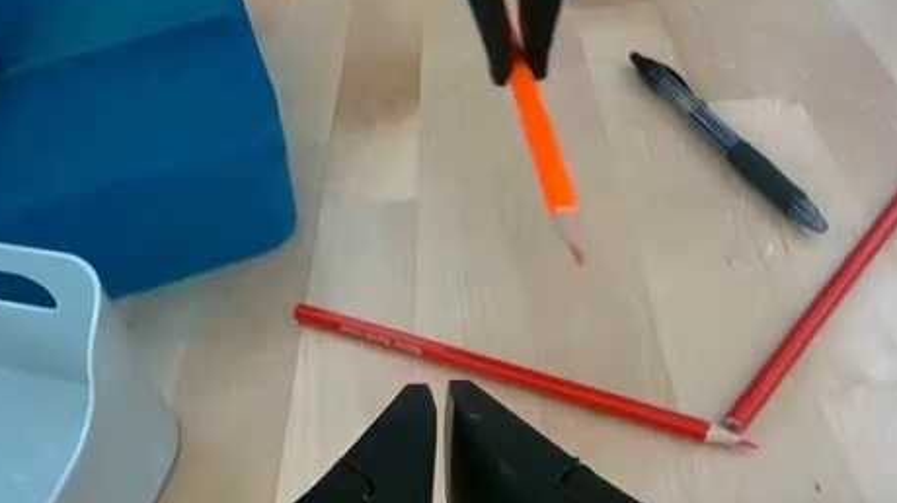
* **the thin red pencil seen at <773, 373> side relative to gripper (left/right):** Right.
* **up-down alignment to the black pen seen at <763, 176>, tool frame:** Up: 13 mm.
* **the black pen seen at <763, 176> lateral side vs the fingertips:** Right.
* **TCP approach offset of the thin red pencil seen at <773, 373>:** 101 mm.
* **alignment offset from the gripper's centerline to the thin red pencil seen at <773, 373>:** Right: 126 mm / down: 43 mm.
